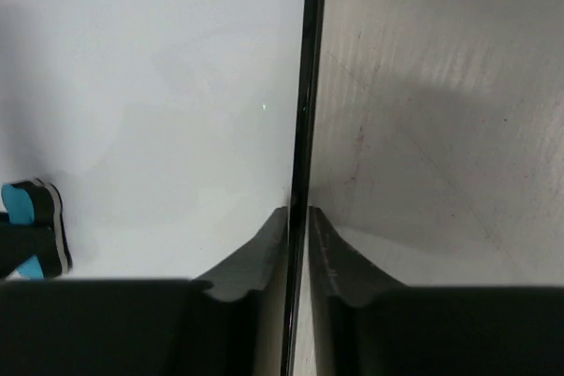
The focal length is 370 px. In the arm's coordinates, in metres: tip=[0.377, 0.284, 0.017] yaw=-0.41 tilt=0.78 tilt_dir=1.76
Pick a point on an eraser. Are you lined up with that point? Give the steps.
Eraser: at (21, 201)
Going straight down, the gripper lands at: (302, 214)
Error right in the picture ~ -0.202 m
Error up in the picture ~ -0.022 m (as if seen from straight overhead; perspective puts the point's pixel above the landing spot)
Picture right, in the arm's axes = (cos(yaw), sin(yaw)) = (cos(-0.41), sin(-0.41)) = (0.917, -0.399)
Picture up, in the arm's axes = (-sin(yaw), cos(yaw)) = (0.399, 0.917)
Move = error right * picture right + error up * picture up = -0.202 * (0.917, -0.399) + (-0.022) * (0.399, 0.917) = (-0.194, 0.060) m
Target = tip + move = (0.377, 0.284) + (-0.194, 0.060) = (0.183, 0.344) m
Distance to move = sqrt((-0.194)**2 + 0.060**2) = 0.203 m
Lined up (within 0.02 m)? 0.203 >= 0.02, so no
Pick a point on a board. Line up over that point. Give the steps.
Board: at (141, 86)
Going straight down, the gripper lands at: (302, 214)
Error right in the picture ~ -0.100 m
Error up in the picture ~ 0.051 m
Picture right, in the arm's axes = (cos(yaw), sin(yaw)) = (cos(-0.41), sin(-0.41)) = (0.917, -0.399)
Picture up, in the arm's axes = (-sin(yaw), cos(yaw)) = (0.399, 0.917)
Move = error right * picture right + error up * picture up = -0.100 * (0.917, -0.399) + 0.051 * (0.399, 0.917) = (-0.071, 0.087) m
Target = tip + move = (0.377, 0.284) + (-0.071, 0.087) = (0.306, 0.371) m
Distance to move = sqrt((-0.071)**2 + 0.087**2) = 0.112 m
Lined up before the move (within 0.02 m)? 0.112 >= 0.02, so no
